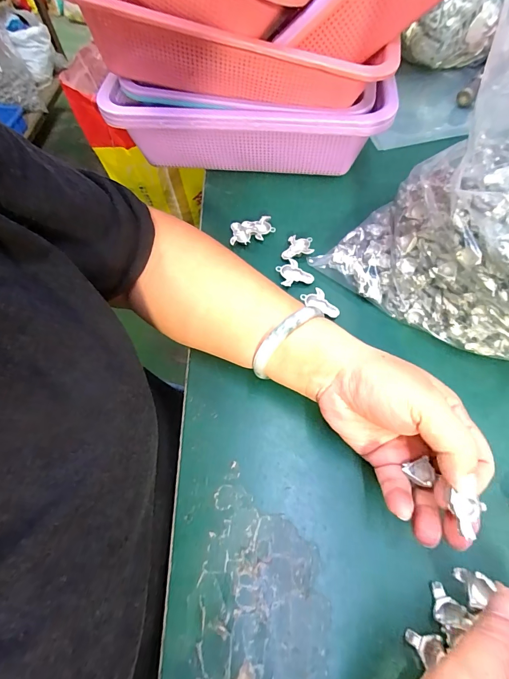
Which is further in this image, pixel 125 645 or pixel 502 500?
pixel 502 500

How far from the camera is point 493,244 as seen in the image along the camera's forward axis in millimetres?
218

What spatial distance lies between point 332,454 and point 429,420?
97 millimetres

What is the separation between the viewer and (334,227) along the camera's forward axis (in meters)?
0.36

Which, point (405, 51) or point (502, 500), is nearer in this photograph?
point (502, 500)

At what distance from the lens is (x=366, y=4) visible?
0.825ft

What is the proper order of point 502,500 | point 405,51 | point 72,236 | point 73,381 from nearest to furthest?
point 73,381 < point 72,236 < point 502,500 < point 405,51

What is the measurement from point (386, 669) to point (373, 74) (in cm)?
41.1

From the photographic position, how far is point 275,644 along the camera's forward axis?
231 millimetres

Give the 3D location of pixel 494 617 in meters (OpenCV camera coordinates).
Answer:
(0.115, 0.131, 0.189)

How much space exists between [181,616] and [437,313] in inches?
10.83

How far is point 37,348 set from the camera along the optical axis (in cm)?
16.7

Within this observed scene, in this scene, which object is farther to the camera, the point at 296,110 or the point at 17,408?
the point at 296,110

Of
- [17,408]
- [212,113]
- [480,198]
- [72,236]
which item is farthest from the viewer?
[212,113]

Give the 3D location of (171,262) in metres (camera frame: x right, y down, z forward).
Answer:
(-0.064, -0.062, 0.264)

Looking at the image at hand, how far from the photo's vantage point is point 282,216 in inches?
14.57

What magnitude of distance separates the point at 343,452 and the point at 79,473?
0.18m

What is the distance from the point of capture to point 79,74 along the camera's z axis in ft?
2.33

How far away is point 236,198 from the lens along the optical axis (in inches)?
15.10

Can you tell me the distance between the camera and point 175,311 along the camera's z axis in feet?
0.89

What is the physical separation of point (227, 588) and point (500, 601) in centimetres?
15.0

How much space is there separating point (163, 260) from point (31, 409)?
0.14m

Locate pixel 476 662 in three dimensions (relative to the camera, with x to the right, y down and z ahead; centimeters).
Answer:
(9.5, 13.6, 17.1)
